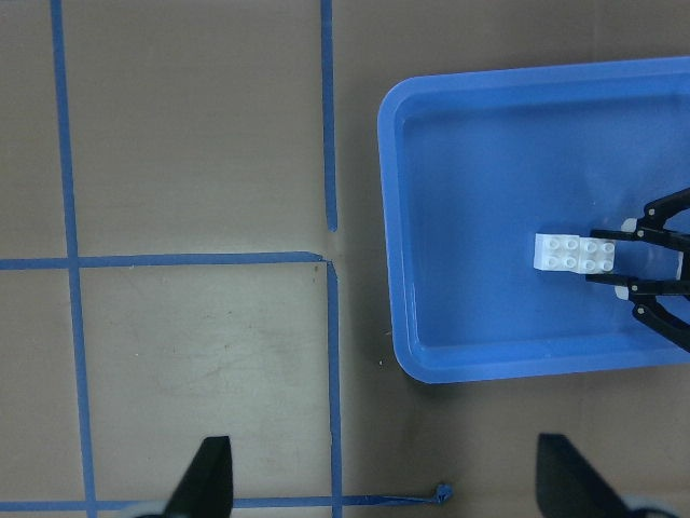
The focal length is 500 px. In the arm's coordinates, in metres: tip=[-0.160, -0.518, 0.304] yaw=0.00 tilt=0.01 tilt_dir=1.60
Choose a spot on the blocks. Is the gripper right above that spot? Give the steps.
Blocks: pixel (575, 251)
Where the gripper would land: (361, 290)
Gap right in the picture ≈ 0.190 m
Gap up in the picture ≈ 0.037 m
Picture right, in the arm's axes = (cos(yaw), sin(yaw)) = (cos(0.00), sin(0.00)) = (1.000, 0.000)
Picture up, in the arm's axes = (-sin(yaw), cos(yaw)) = (0.000, 1.000)
Move = gap right · picture right + gap up · picture up = 0.190 · (1.000, 0.000) + 0.037 · (0.000, 1.000) = (0.190, 0.037) m
New position = tip + move = (-0.160, -0.518) + (0.190, 0.037) = (0.030, -0.481) m
Distance to move = √(0.190² + 0.037²) = 0.194 m
Lined up (within 0.02 m)? 0.194 ≥ 0.02, so no
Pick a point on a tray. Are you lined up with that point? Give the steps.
Tray: pixel (475, 162)
Where the gripper would land: (361, 290)
Gap right in the picture ≈ 0.105 m
Gap up in the picture ≈ 0.118 m
Picture right, in the arm's axes = (cos(yaw), sin(yaw)) = (cos(0.00), sin(0.00)) = (1.000, 0.000)
Picture up, in the arm's axes = (-sin(yaw), cos(yaw)) = (0.000, 1.000)
Move = gap right · picture right + gap up · picture up = 0.105 · (1.000, 0.000) + 0.118 · (0.000, 1.000) = (0.105, 0.118) m
New position = tip + move = (-0.160, -0.518) + (0.105, 0.118) = (-0.055, -0.400) m
Distance to move = √(0.105² + 0.118²) = 0.158 m
Lined up (within 0.02 m)? 0.158 ≥ 0.02, so no
